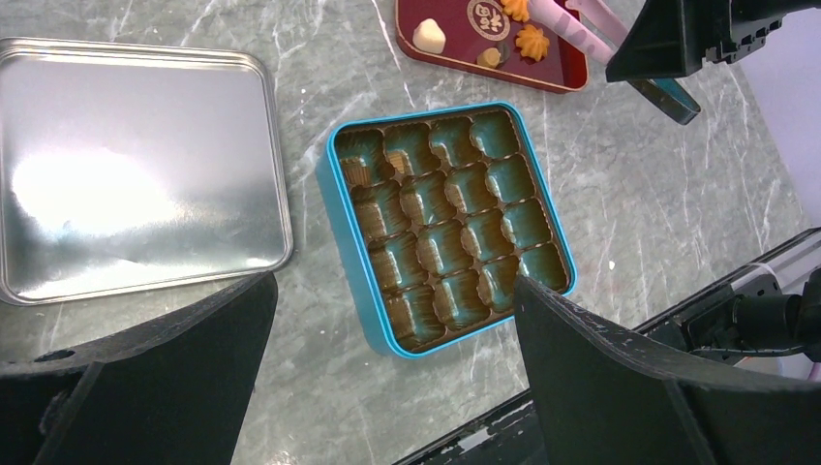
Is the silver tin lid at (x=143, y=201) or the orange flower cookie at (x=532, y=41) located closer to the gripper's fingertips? The silver tin lid.
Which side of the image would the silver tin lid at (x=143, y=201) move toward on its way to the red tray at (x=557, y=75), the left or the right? Right.
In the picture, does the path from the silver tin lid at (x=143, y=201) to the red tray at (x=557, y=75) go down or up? Up.
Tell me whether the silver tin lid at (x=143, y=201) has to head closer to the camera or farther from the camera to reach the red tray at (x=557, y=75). Farther.
